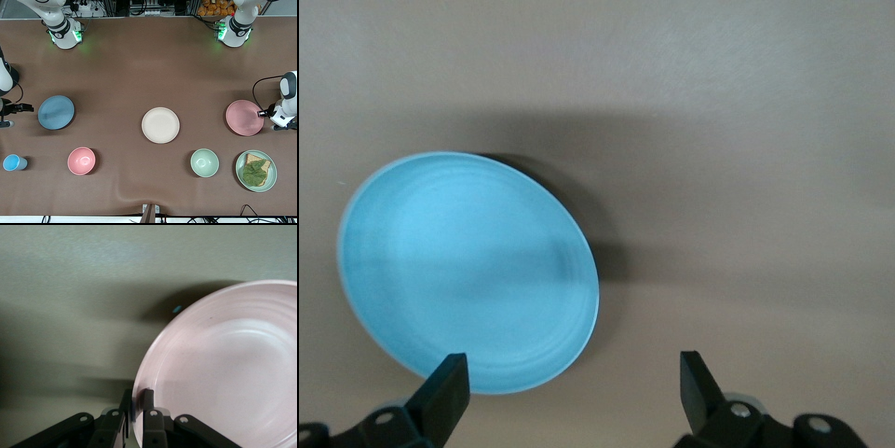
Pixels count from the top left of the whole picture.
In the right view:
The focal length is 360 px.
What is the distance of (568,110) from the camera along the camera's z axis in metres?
0.239

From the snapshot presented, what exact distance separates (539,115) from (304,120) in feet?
0.581

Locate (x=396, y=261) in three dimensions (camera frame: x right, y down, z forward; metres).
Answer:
(-0.163, 0.029, 0.288)

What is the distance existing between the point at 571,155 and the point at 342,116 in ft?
0.555

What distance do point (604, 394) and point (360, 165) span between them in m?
0.269

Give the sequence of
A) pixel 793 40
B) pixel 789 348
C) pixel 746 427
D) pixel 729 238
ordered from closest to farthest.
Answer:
pixel 746 427
pixel 793 40
pixel 729 238
pixel 789 348

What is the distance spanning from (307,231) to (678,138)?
0.304m

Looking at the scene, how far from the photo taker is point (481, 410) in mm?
334

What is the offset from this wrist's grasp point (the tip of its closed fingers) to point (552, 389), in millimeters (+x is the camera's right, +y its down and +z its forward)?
(-30, 85, 154)

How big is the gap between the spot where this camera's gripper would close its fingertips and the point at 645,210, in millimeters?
124

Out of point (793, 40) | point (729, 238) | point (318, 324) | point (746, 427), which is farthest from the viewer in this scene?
point (318, 324)

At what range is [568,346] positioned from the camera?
286 millimetres

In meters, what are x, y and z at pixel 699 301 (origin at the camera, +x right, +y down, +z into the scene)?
(0.076, 0.058, 0.274)

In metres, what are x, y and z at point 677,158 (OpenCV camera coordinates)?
(0.052, -0.044, 0.242)

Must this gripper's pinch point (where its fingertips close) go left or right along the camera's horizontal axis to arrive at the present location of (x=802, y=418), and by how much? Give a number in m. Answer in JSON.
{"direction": "right", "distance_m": 0.067}

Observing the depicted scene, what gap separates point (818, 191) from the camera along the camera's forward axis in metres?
0.238

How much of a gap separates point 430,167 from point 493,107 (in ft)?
0.209

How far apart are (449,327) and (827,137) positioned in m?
0.315

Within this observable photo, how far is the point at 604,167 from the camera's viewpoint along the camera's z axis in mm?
249

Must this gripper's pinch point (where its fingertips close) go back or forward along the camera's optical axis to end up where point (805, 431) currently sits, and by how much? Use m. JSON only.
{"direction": "back", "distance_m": 0.071}

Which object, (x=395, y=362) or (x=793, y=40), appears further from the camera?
(x=395, y=362)

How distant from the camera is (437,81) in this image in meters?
0.242

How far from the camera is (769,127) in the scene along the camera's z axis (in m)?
0.229

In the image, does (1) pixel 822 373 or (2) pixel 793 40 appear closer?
(2) pixel 793 40

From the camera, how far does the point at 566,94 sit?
0.236 meters

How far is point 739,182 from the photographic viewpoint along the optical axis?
9.54 inches

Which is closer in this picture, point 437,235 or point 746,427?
point 746,427
